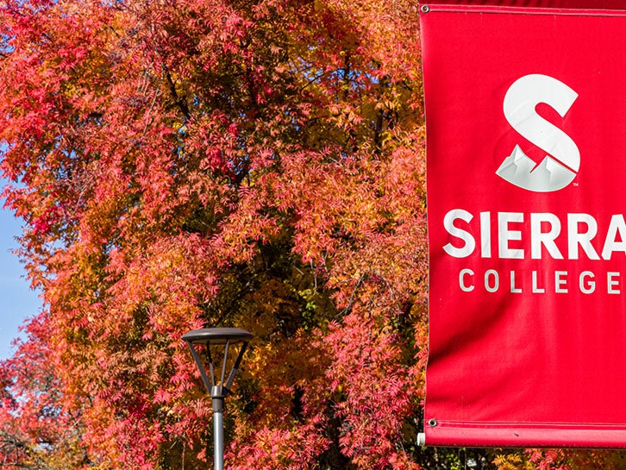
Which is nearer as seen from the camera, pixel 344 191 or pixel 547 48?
pixel 547 48

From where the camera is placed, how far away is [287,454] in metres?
14.1

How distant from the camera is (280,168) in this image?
51.3ft

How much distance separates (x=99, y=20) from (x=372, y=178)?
205 inches

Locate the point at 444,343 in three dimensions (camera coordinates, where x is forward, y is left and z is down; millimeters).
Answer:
(4149, -513, 424)

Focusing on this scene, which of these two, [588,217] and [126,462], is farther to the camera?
[126,462]

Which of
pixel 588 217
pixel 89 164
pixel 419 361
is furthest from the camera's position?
pixel 89 164

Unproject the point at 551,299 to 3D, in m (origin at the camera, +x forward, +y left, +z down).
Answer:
(4.15, -0.93, 0.25)

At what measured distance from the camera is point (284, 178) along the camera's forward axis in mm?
14948

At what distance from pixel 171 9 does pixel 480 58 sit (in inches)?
472

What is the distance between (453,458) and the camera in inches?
697

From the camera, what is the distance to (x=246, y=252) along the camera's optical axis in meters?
14.9

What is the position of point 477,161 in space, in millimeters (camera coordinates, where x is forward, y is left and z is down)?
(4207, -648, -289)

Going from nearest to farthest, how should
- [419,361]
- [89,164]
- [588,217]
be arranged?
[588,217] → [419,361] → [89,164]

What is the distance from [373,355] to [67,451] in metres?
13.6

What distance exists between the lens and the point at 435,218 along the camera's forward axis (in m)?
4.17

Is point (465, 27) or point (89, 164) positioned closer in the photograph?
point (465, 27)

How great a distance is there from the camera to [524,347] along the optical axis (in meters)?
4.15

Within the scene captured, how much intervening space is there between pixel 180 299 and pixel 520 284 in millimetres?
10527

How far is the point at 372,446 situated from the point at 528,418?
992cm

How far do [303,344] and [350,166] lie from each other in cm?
267

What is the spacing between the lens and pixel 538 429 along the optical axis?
13.6 feet

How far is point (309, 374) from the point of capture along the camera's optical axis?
15.1 m
